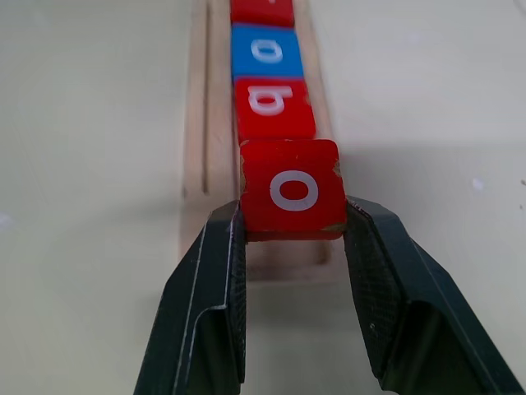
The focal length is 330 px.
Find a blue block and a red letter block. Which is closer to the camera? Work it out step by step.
Blue block: pixel (264, 51), depth ≈ 14.5 cm
Red letter block: pixel (292, 195), depth ≈ 9.5 cm
Depths: 9.5 < 14.5
Closer: red letter block
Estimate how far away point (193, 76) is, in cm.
14.1
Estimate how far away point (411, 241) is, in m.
0.068
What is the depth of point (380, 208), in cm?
8.3
